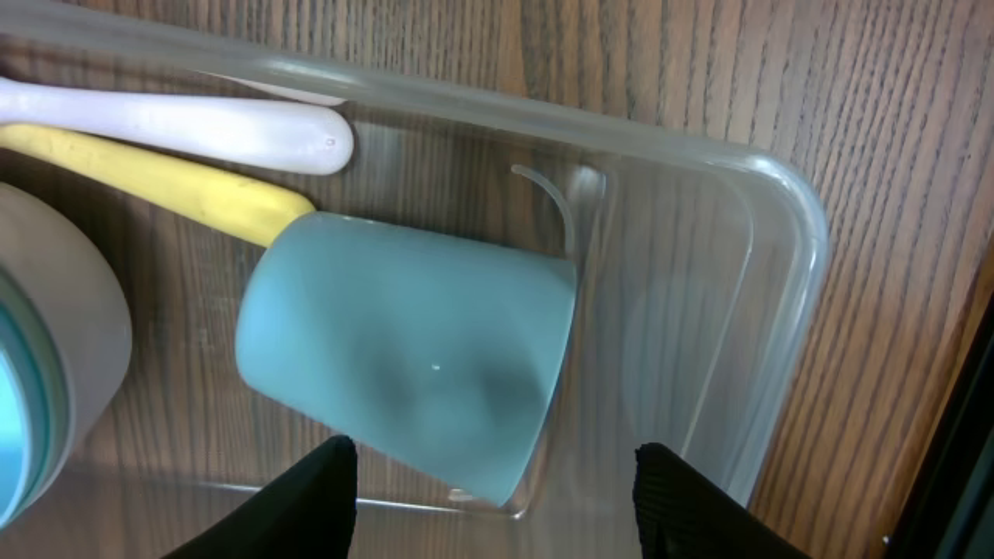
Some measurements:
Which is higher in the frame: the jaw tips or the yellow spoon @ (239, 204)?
the yellow spoon @ (239, 204)
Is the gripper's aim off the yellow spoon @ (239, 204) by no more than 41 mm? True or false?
false
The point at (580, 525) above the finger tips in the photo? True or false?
false
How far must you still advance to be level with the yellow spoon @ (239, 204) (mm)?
~91 mm
